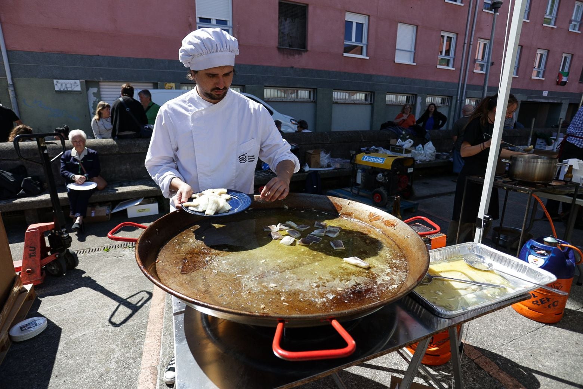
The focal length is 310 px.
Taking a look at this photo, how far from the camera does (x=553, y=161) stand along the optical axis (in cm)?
331

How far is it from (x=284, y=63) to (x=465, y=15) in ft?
34.6

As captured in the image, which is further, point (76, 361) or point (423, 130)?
point (423, 130)

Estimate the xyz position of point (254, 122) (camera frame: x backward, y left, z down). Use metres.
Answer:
(-2.13, 0.26, -0.50)

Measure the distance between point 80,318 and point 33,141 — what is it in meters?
4.24

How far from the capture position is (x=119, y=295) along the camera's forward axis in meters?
3.24

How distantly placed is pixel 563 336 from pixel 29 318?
4.71 meters

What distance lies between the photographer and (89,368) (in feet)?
7.66

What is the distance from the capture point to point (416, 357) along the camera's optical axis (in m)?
1.35

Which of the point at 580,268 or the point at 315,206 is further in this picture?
the point at 580,268

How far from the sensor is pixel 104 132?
6398 millimetres

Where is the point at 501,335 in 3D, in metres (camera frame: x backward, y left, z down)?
(-2.70, -1.83, 1.23)

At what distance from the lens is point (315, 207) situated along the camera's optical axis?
87.9 inches

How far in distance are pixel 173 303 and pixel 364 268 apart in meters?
0.95

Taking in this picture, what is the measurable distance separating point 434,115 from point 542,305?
27.3ft

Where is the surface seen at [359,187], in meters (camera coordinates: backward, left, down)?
(-6.32, -1.39, -0.13)

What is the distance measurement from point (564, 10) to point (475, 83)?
26.0 feet

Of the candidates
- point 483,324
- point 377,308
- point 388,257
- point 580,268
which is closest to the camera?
point 377,308

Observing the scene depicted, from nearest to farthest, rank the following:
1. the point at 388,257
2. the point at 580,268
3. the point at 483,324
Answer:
the point at 388,257 < the point at 483,324 < the point at 580,268

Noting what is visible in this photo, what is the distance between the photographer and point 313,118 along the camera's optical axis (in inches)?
522

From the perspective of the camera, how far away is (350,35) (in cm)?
1337

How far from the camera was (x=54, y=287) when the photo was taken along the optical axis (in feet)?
11.1

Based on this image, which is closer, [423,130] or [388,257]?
[388,257]
